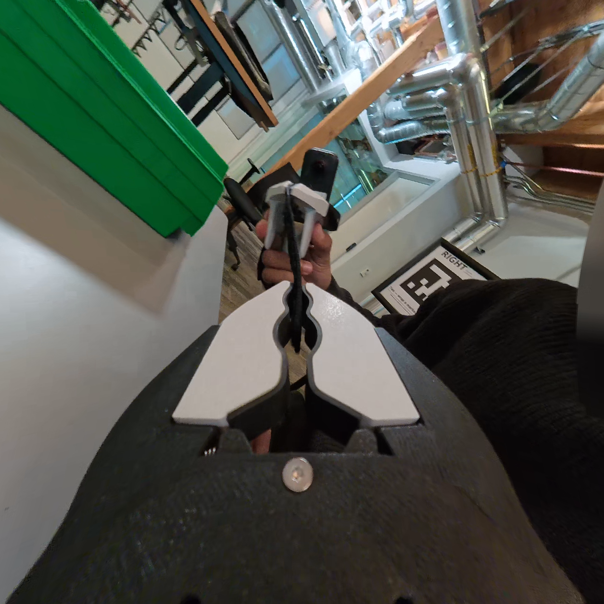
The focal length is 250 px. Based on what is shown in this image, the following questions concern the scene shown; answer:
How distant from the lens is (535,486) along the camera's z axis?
0.191m

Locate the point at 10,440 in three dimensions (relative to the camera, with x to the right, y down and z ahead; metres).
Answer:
(-0.122, 0.058, 0.106)

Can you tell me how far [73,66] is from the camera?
0.218 m

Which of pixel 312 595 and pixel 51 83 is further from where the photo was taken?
pixel 51 83

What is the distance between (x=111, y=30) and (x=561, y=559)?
0.705m

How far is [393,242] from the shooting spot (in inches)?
123.82

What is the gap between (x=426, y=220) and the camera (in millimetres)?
3079

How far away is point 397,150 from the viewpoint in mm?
4114

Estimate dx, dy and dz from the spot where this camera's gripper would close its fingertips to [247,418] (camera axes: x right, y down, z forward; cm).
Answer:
(-1.3, 3.9, -7.8)

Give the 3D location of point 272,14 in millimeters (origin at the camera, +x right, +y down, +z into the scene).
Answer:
(-526, -5199, 4579)

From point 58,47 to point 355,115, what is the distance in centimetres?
295.2

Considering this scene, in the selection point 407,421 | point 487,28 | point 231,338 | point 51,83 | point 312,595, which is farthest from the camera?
point 487,28

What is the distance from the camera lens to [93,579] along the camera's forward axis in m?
0.038

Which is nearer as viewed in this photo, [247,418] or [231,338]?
[247,418]

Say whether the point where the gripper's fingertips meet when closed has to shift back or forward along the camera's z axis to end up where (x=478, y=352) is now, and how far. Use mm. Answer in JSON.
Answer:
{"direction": "forward", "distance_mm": 143}

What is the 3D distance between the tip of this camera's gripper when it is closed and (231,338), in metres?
0.064

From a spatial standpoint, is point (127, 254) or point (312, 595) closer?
point (312, 595)

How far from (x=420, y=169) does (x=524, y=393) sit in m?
3.945

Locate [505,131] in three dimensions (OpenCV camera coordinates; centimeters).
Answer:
(179.5, -150.4, 223.3)

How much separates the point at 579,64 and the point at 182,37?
236.0cm

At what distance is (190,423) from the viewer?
0.063 m

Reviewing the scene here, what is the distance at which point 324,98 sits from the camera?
4284 mm

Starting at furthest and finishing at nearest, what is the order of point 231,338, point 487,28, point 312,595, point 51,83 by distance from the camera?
1. point 487,28
2. point 51,83
3. point 231,338
4. point 312,595

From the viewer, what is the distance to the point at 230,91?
1.962 metres

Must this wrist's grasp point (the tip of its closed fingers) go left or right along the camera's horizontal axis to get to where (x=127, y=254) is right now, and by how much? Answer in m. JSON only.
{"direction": "left", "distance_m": 0.165}

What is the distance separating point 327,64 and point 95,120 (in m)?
5.868

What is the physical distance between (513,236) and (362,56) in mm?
2835
